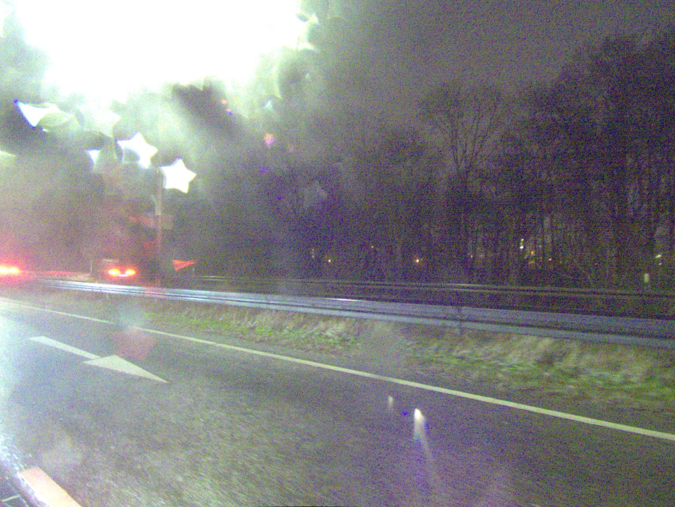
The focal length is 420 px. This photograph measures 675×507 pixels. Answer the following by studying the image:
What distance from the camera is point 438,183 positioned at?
2278cm

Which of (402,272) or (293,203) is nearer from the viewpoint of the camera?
(402,272)

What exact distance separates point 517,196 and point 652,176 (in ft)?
81.4

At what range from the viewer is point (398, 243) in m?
24.2

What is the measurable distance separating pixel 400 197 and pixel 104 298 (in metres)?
16.3

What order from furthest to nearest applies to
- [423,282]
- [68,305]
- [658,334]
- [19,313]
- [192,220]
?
[192,220] > [423,282] > [68,305] > [19,313] > [658,334]

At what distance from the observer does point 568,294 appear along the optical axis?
14.2 m

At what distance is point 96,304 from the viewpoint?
1290cm

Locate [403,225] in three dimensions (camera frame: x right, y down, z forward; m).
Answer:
(3.56, -1.47, 23.16)

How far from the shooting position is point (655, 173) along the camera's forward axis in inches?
1092

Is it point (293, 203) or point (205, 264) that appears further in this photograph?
point (293, 203)

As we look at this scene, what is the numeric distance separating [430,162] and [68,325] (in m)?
19.5

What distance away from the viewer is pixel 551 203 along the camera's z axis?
3725cm

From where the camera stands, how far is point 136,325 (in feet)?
30.6

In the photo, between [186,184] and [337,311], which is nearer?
[337,311]

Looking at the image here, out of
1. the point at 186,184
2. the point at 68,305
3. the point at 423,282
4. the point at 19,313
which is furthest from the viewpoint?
the point at 186,184

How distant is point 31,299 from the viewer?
51.0ft

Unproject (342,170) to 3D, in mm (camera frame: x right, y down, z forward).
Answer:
(448, -7095, 37244)

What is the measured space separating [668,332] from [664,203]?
2568 cm

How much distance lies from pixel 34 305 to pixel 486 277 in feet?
60.1

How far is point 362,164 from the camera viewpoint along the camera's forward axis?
22.4 m

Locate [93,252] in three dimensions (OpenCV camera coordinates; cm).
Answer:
(-2571, -15, 4276)

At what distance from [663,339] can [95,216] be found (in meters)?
46.1
